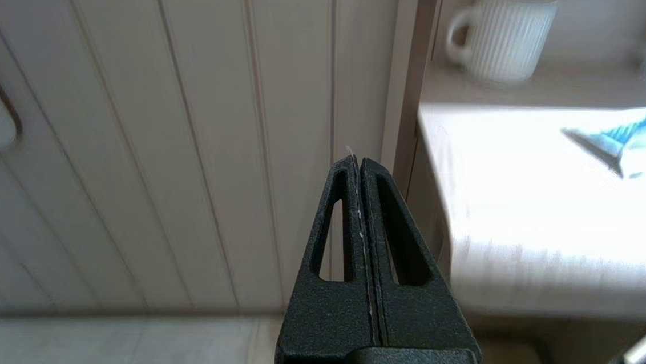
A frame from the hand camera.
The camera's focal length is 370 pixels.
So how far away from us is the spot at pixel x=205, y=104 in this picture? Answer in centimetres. 58.8 cm
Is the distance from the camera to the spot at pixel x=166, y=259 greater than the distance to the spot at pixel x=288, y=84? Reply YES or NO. YES
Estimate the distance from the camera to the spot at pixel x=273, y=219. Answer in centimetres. 75.7 cm
